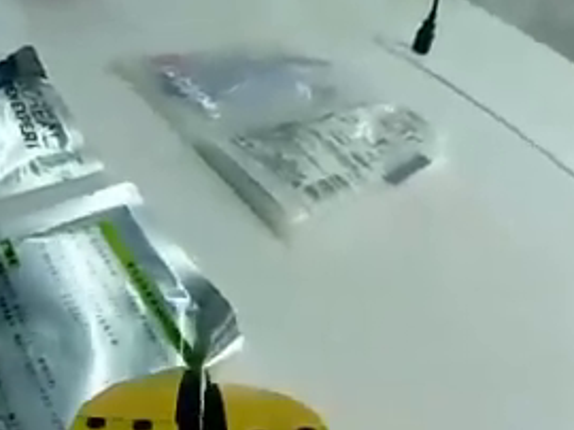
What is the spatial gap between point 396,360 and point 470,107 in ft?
0.90

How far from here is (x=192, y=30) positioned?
0.32m

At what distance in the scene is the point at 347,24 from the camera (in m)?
0.44

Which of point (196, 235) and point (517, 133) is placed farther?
point (517, 133)

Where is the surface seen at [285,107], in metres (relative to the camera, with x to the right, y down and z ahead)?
(0.000, -0.058, 0.240)

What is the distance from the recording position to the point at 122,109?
219 mm

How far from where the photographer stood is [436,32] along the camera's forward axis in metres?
0.52

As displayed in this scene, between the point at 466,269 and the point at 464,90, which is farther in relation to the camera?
the point at 464,90

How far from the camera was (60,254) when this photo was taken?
143 millimetres

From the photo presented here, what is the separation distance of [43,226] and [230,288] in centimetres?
7.3

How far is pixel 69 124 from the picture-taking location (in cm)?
19.6

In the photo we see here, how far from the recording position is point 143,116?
0.22 meters

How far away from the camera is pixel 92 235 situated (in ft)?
0.50

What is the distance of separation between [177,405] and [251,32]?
0.32 meters

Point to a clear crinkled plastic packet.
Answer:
[294, 137]

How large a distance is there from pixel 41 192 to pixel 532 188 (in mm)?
294

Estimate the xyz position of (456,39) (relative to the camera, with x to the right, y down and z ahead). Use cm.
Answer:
(22.8, -21.9, 52.8)
